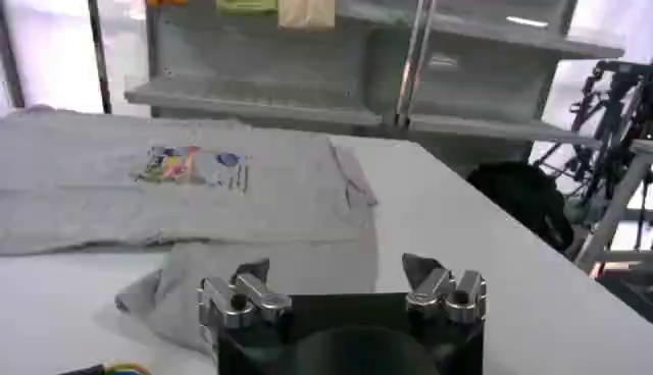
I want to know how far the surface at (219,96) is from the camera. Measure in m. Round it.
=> 1.19 meters
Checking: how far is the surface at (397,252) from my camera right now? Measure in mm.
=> 346 millimeters
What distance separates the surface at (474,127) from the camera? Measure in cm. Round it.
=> 137 centimeters
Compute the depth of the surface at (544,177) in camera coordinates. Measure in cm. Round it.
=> 141 centimeters
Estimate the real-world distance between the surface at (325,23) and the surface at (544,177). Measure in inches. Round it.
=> 43 inches
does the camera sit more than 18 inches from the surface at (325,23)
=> yep
